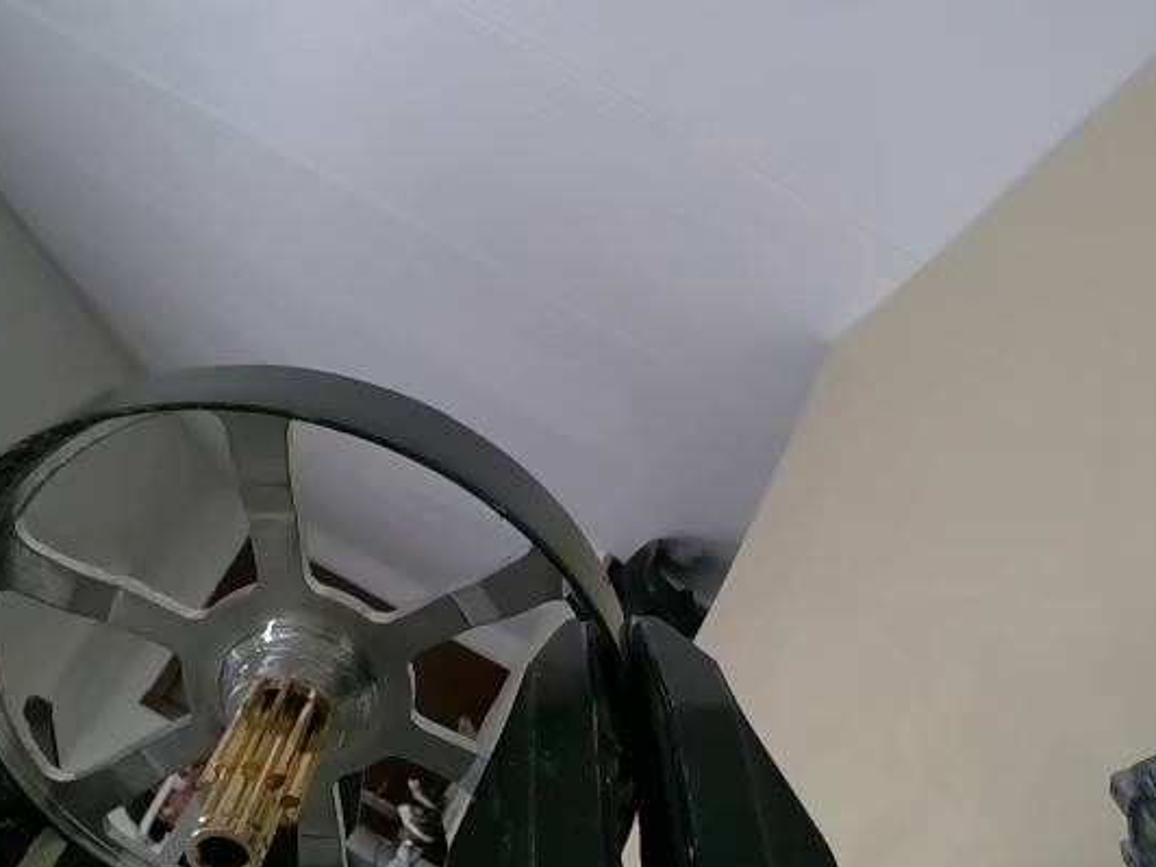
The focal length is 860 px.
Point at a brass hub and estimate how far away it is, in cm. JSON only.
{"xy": [279, 687], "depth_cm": 10.4}
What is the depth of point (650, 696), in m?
0.082
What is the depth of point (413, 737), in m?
0.112
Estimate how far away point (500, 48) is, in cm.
71.0
